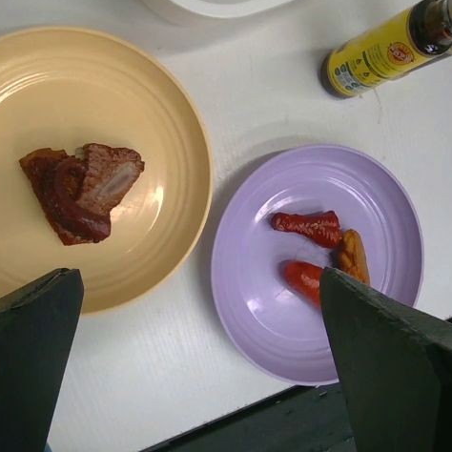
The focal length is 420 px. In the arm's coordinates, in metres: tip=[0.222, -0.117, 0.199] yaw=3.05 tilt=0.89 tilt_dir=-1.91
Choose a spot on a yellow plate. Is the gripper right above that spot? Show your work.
Yellow plate: at (58, 87)
Going straight down, the gripper lands at: (136, 247)
Offset right in the image: about -0.056 m
Offset up in the image: about 0.116 m
Image right, in the arm's axes = (cos(yaw), sin(yaw)) = (cos(3.05), sin(3.05)) = (-0.996, 0.091)
Image up, in the arm's axes = (-sin(yaw), cos(yaw)) = (-0.091, -0.996)
Move = offset right * image right + offset up * image up = -0.056 * (-0.996, 0.091) + 0.116 * (-0.091, -0.996) = (0.045, -0.121) m
New position = tip + move = (0.222, -0.117) + (0.045, -0.121) = (0.267, -0.238) m
Distance to move = sqrt(0.045^2 + (-0.121)^2) = 0.129 m
Lined up (within 0.02 m)? 0.129 >= 0.02, so no
